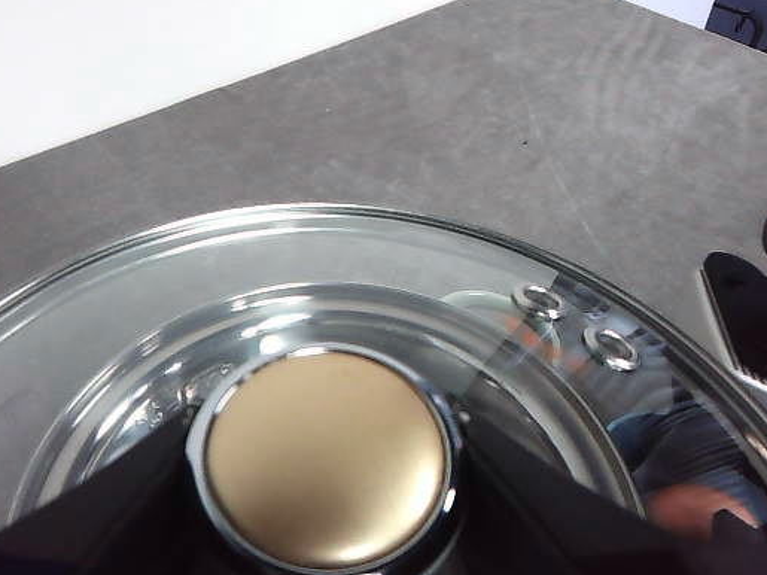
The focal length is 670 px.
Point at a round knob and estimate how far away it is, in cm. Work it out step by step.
Position in the image: (325, 452)
Endpoints: (204, 443), (446, 477)
Size in the image = √((446 - 204)² + (477 - 443)²) = 244 px
Actual size ≈ 3.6 cm
Distance = focal length × actual size / size in the image = 670 × 3.6 / 244 = 9.9 cm
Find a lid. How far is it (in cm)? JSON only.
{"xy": [116, 344], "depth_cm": 17.8}
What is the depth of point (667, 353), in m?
0.168
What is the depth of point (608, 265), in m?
0.546
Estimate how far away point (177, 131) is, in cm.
70.4
